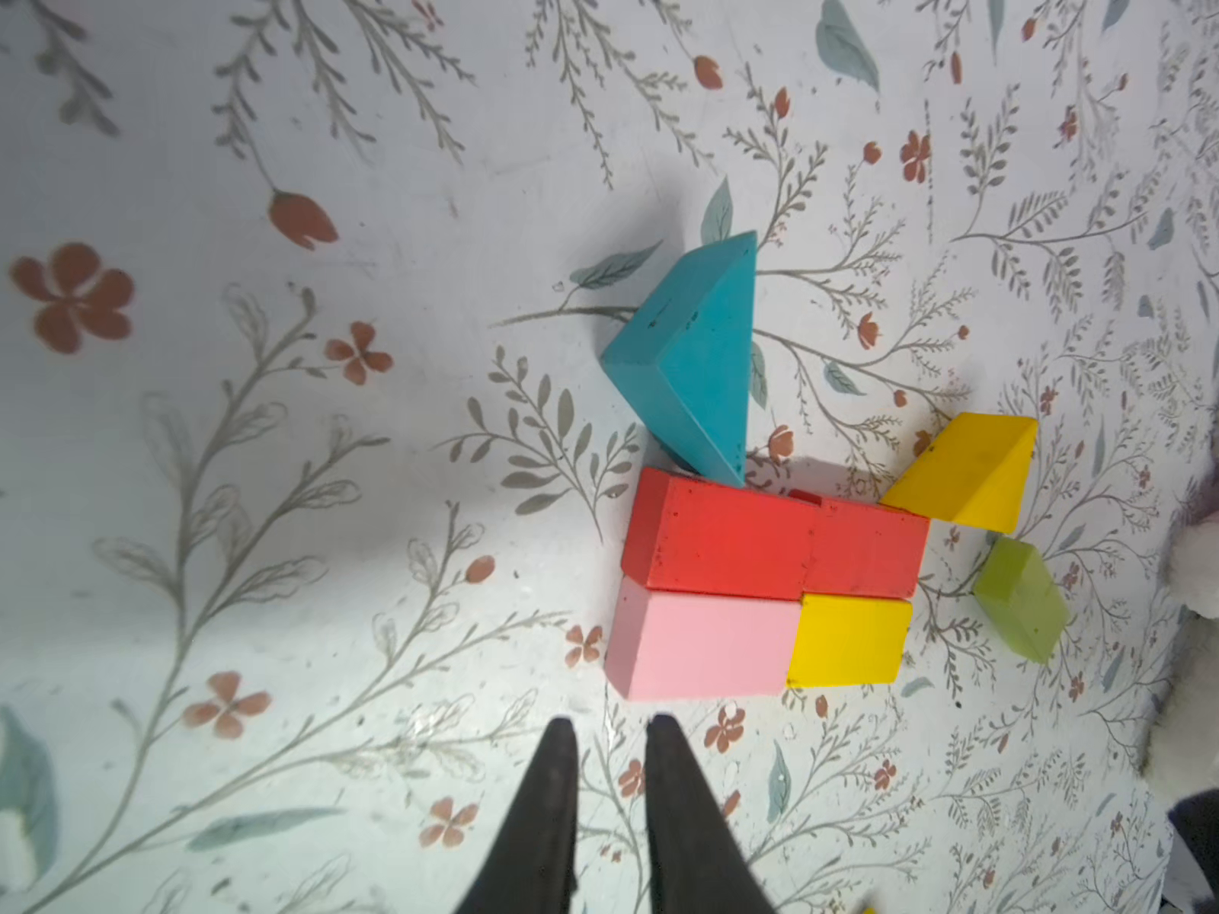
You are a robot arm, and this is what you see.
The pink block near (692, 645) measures 3cm across.
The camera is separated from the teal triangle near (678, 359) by 11cm.
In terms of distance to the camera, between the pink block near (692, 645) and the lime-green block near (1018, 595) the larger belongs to the lime-green block.
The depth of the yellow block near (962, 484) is 18cm.
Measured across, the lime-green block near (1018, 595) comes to 3cm.
